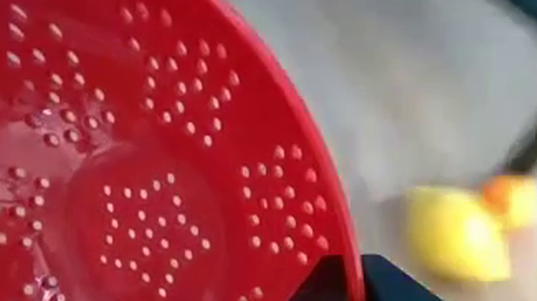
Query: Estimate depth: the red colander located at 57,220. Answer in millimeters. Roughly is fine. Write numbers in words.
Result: One hundred forty-eight millimetres.
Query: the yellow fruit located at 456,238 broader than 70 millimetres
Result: No.
